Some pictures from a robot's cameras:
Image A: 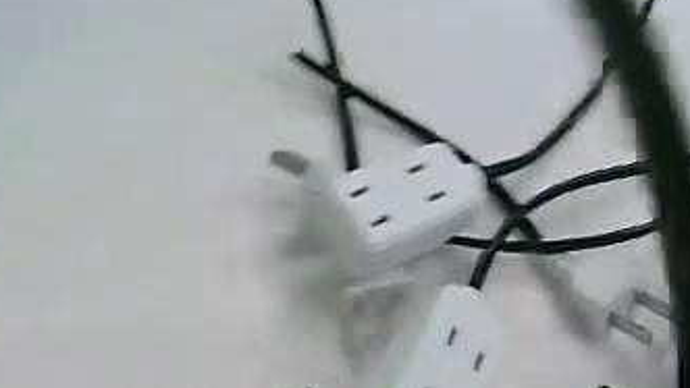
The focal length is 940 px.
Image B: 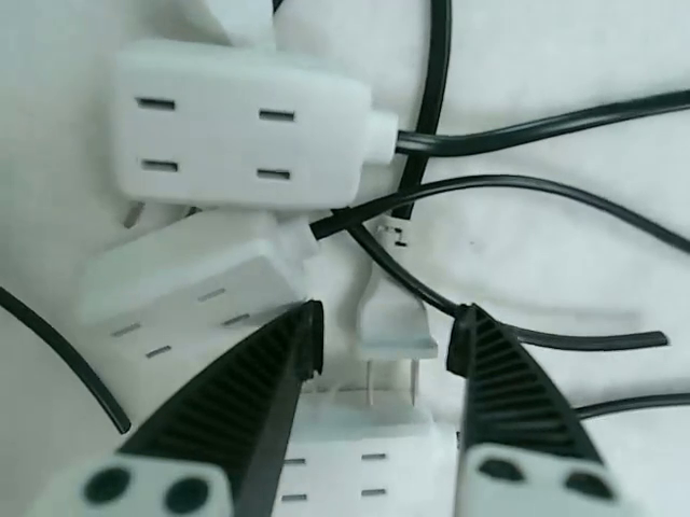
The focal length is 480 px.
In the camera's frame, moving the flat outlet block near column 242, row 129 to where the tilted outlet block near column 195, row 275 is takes 1 centimetre left, 3 centimetres down and 1 centimetre forward.
